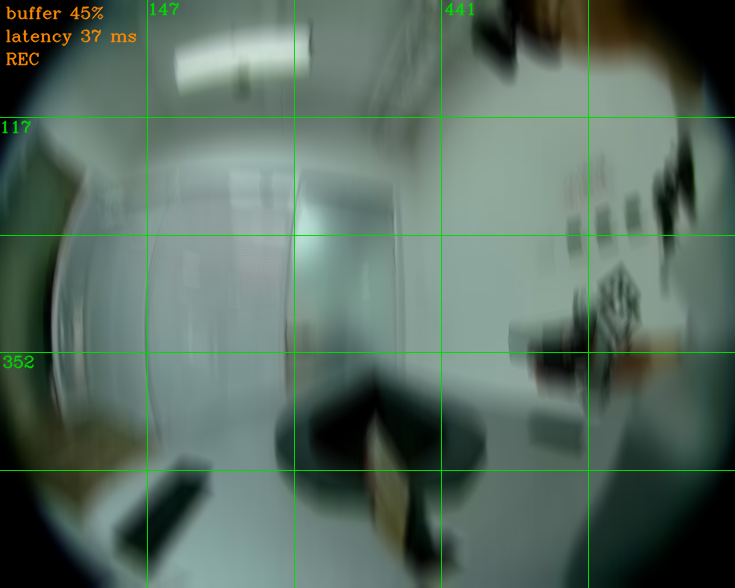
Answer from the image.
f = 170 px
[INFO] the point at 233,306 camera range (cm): 102
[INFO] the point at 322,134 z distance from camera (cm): 137
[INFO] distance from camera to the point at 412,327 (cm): 136
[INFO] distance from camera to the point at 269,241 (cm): 113
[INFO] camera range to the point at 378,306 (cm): 135
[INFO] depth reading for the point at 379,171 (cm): 149
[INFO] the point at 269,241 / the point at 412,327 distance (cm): 128
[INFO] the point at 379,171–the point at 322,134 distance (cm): 72
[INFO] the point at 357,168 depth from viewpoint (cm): 143
